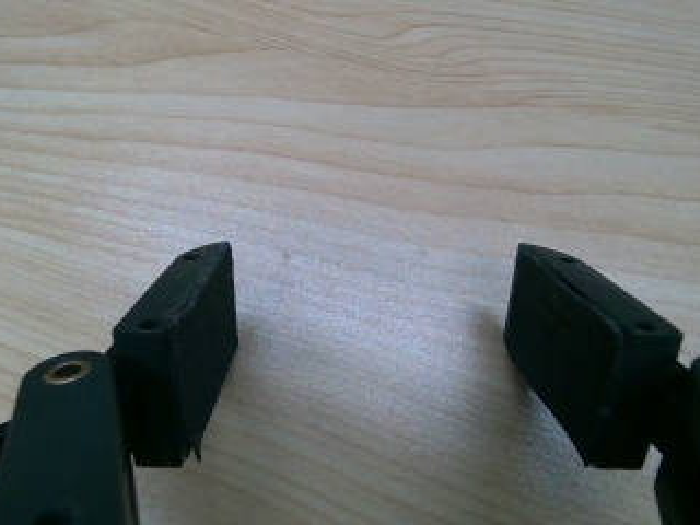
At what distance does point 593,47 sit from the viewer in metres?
0.157

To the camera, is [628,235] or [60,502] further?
[628,235]

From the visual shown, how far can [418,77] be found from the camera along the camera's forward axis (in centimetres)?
14.8

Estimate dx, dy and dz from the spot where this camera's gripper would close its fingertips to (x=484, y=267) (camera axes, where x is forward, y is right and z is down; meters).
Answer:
(0.003, 0.027, -0.005)

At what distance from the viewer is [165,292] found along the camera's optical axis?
7.1 cm

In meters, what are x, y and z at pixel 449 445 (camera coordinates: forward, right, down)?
(0.096, 0.020, 0.037)

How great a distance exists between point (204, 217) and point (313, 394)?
53mm

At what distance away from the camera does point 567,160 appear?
133mm

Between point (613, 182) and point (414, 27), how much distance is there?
0.267 ft

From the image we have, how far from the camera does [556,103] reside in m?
0.144

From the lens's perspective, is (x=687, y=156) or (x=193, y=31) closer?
(x=687, y=156)

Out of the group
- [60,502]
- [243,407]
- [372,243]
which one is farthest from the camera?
[372,243]

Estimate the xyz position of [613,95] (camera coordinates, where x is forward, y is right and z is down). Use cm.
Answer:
(14.7, 8.0, -5.1)

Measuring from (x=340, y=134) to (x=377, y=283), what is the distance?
0.048m

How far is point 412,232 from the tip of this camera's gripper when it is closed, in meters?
0.019

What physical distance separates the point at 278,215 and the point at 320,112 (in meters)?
0.038

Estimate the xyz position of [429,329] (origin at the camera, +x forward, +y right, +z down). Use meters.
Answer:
(0.108, 0.018, 0.015)

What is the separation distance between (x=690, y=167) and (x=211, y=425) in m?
0.141

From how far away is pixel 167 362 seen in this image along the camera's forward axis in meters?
0.062

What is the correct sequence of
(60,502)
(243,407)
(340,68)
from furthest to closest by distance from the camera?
(340,68) → (243,407) → (60,502)

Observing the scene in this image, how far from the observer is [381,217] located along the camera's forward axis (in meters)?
0.122

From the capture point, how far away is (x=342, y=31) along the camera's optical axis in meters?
0.158

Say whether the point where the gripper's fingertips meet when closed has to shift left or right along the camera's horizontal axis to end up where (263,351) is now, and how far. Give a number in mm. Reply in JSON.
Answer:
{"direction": "left", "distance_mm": 24}

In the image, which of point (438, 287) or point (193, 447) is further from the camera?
point (438, 287)

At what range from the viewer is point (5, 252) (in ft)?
0.372

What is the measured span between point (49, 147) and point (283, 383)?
96mm

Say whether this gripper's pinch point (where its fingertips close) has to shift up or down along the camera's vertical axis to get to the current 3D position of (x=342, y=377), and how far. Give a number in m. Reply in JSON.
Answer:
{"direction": "down", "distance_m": 0.018}
